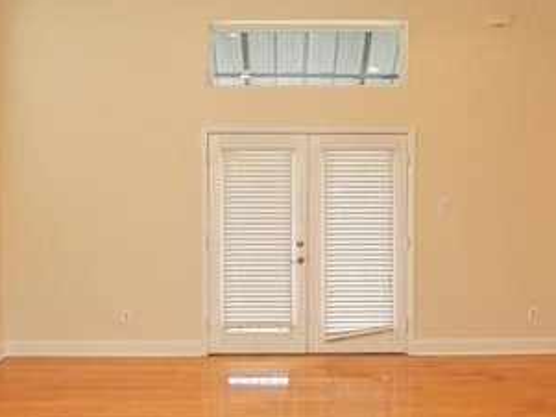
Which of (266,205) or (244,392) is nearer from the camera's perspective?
(244,392)

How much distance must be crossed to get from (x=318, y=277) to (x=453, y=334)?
1312 millimetres

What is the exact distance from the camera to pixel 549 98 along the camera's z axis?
5.92 meters

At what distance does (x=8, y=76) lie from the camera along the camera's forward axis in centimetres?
588

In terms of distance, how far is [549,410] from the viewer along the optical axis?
445cm

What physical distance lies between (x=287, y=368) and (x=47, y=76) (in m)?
3.25

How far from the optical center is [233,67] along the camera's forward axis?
19.6 ft

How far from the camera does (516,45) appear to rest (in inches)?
232

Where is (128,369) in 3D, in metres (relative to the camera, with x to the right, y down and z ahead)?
(-1.21, 1.31, 5.51)

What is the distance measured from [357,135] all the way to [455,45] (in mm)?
1176

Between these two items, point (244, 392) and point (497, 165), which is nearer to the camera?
point (244, 392)

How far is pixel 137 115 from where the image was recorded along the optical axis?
5.90 meters

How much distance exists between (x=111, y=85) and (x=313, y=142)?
1.83 metres

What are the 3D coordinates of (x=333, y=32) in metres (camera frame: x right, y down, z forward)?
(0.50, -1.57, 5.97)

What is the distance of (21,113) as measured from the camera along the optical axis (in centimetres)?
590

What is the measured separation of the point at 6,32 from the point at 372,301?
3971 millimetres

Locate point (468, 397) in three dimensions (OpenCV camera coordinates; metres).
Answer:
(1.35, 1.34, 4.75)

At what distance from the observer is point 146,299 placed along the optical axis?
596 cm

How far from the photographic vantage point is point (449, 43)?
589 centimetres

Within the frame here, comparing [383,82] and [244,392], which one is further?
[383,82]

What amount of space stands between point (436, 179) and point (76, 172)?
3166 mm
